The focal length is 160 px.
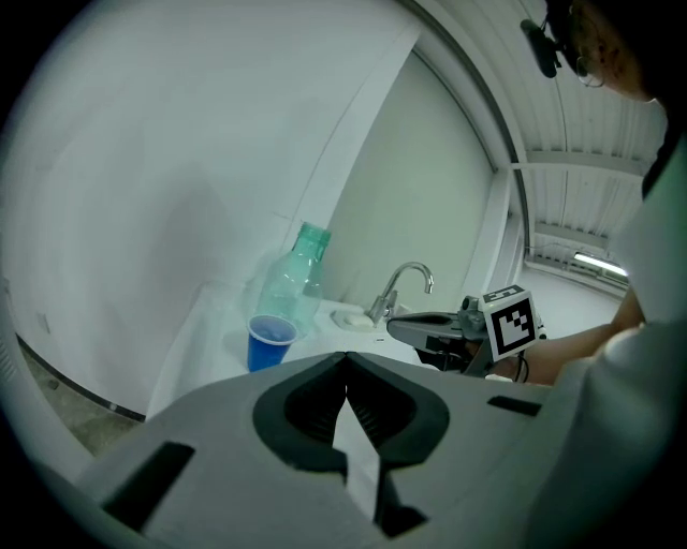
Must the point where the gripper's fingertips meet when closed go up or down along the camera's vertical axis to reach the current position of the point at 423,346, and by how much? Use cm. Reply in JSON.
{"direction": "down", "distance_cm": 3.3}

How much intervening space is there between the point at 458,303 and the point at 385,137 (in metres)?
1.503

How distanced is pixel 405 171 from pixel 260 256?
0.744m

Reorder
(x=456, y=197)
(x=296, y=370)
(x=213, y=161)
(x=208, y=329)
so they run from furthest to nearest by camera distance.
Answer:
(x=456, y=197) > (x=213, y=161) > (x=208, y=329) > (x=296, y=370)

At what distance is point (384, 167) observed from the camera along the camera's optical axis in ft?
2.056

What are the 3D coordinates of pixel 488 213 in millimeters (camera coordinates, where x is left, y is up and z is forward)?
(-1497, 614, 1286)

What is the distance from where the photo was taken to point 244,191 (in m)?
0.323

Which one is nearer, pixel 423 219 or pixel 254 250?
pixel 254 250

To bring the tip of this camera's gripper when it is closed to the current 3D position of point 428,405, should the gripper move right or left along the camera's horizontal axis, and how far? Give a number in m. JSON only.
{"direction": "right", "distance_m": 0.023}

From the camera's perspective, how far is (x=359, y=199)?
613 millimetres

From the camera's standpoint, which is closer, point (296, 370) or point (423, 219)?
point (296, 370)

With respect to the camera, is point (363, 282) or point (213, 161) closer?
point (213, 161)

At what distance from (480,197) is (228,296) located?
1881 mm

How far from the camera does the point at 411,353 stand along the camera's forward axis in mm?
471

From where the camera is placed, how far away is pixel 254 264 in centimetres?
38.0

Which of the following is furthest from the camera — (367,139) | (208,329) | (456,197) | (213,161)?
(456,197)

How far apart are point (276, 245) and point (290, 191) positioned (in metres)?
0.141

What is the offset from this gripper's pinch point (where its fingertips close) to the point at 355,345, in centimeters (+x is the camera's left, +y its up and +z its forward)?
(-2.3, -13.4, 28.5)

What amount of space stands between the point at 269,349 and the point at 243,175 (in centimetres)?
37.8

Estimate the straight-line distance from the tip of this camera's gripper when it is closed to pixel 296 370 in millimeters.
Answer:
47

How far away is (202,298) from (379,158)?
0.782 metres

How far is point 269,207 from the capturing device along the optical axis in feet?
1.184

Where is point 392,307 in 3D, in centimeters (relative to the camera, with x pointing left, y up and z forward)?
(-17.9, -12.5, 57.6)

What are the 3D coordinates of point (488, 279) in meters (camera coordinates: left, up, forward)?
(-1.434, -0.060, 1.287)

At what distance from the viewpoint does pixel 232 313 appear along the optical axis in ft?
1.011

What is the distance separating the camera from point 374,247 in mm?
704

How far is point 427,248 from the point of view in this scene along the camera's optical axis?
89.6cm
